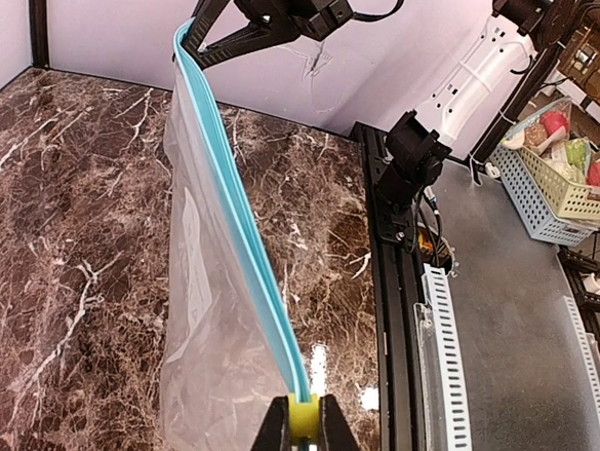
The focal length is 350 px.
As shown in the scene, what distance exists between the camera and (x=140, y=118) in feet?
1.698

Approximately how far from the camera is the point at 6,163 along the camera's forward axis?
0.376 metres

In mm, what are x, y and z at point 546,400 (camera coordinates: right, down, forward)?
(374, 265, 398)

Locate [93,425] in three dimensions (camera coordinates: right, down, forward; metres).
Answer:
(-0.184, 0.179, 0.242)

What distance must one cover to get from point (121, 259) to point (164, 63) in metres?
0.440

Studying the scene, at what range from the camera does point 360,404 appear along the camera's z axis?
1.104 ft

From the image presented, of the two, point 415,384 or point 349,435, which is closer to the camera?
point 349,435

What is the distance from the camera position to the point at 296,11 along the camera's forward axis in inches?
7.44

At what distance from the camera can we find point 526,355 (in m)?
0.443

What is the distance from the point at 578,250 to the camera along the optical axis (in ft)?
2.198

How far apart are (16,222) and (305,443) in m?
0.434

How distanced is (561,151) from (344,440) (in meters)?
0.800

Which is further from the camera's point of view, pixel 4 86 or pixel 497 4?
pixel 4 86

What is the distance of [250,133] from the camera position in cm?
57.4

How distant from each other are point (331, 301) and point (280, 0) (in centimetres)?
32.5

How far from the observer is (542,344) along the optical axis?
1.537 ft

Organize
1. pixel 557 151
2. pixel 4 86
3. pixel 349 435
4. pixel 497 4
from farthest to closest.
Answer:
pixel 557 151 → pixel 4 86 → pixel 497 4 → pixel 349 435

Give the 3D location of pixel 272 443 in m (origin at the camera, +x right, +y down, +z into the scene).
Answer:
(-0.006, 0.048, 0.068)

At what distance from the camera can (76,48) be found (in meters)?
0.573

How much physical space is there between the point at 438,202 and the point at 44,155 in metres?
0.656

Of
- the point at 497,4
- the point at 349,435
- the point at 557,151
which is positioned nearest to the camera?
the point at 349,435

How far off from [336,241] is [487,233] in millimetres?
333
